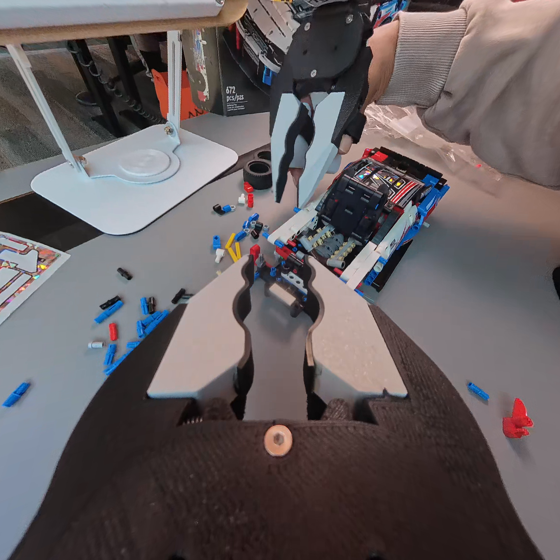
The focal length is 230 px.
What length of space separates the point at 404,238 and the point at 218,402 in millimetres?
272

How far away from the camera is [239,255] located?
25.5cm

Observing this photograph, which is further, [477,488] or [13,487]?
[13,487]

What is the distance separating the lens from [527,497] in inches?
6.41

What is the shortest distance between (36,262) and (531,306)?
20.02 inches

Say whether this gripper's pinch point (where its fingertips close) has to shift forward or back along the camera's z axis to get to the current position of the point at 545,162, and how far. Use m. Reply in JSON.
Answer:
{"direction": "forward", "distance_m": 0.099}

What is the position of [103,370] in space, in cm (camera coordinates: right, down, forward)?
(-13.5, 7.0, 18.0)

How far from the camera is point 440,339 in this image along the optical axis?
0.226m

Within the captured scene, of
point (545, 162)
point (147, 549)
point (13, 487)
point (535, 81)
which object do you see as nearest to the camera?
point (147, 549)

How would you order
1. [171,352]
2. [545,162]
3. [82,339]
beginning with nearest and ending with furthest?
[171,352] → [82,339] → [545,162]

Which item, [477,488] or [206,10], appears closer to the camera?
[477,488]

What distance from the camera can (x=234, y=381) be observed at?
69 mm

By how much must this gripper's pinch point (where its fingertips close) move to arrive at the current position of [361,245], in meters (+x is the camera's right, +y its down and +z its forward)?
(0.082, -0.021, 0.084)

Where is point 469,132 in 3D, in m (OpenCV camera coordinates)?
(0.218, -0.170, 0.271)

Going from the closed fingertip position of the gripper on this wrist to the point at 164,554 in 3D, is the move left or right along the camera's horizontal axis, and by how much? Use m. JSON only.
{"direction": "left", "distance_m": 0.018}

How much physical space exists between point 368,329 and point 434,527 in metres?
0.050

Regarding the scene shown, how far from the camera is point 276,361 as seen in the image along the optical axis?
0.198 meters

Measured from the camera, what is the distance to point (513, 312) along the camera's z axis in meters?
0.252

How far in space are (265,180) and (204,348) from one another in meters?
0.287

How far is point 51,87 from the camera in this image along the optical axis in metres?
1.927

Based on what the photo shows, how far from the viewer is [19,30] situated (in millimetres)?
158

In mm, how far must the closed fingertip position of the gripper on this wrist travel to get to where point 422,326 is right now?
172

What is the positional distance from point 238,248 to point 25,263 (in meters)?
0.194

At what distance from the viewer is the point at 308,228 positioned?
0.238 metres

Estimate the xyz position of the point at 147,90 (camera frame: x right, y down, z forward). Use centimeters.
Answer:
(-107.9, -154.3, 191.6)

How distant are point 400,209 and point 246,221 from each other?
16.5 centimetres

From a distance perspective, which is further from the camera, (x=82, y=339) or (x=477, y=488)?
(x=82, y=339)
